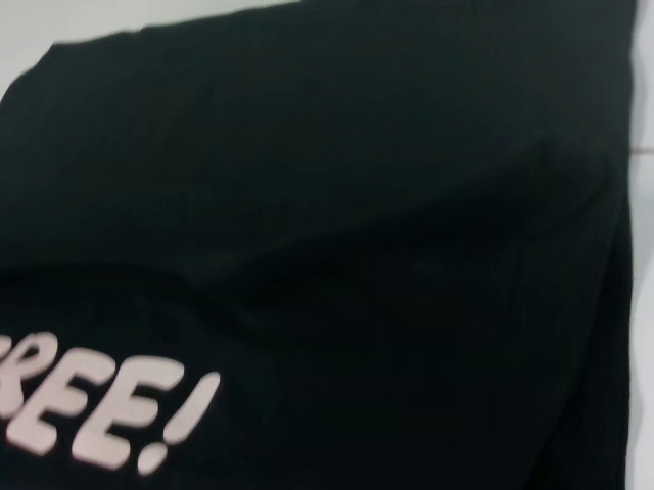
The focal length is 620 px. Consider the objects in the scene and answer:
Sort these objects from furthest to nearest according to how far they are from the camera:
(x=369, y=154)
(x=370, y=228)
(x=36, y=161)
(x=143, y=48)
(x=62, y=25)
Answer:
(x=62, y=25)
(x=143, y=48)
(x=36, y=161)
(x=369, y=154)
(x=370, y=228)

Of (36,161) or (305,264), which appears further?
(36,161)

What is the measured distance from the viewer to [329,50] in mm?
473

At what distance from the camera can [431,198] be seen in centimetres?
31.7

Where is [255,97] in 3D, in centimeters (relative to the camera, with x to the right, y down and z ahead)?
(-5.7, -11.1, 46.0)

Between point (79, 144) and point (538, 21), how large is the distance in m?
0.35

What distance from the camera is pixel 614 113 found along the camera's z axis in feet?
1.10

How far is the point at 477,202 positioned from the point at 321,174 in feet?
0.34

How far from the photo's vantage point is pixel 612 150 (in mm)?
316

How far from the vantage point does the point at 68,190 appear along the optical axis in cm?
44.4

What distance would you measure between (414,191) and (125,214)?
19.0 cm

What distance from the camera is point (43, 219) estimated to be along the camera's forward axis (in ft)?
1.39

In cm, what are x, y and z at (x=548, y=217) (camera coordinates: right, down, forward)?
(10.3, -1.4, 29.8)

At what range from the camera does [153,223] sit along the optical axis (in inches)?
15.28

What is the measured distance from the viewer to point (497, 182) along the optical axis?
0.32 m

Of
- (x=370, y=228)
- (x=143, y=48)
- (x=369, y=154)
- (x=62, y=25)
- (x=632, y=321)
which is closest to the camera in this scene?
(x=632, y=321)

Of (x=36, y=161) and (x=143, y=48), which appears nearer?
(x=36, y=161)

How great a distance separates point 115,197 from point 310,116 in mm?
142

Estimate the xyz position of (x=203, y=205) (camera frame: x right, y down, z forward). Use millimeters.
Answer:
(-81, -26, 386)

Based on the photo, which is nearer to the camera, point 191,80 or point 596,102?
point 596,102

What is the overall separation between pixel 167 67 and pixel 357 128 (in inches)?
8.86

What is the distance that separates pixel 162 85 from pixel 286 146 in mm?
171

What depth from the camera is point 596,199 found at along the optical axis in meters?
0.30
